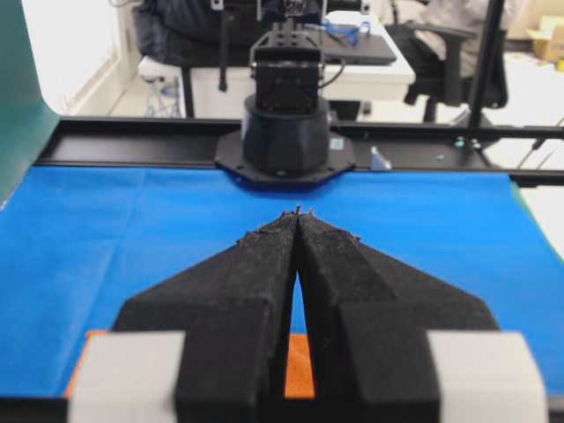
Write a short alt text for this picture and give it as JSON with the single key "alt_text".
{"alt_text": "Gripper fingers over a blue-covered table with an orange patch, facing a black robot base"}
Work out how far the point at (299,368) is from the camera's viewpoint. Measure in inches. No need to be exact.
19
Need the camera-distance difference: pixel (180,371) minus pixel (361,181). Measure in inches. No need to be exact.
-28
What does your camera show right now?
My dark gripper fingers are above a blue-covered table with an orange patch on it, with a black robot base at the far edge and a white desk in the background.
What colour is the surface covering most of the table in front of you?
Bright blue.
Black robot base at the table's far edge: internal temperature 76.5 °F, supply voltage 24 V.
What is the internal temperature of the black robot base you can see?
76.5 °F.
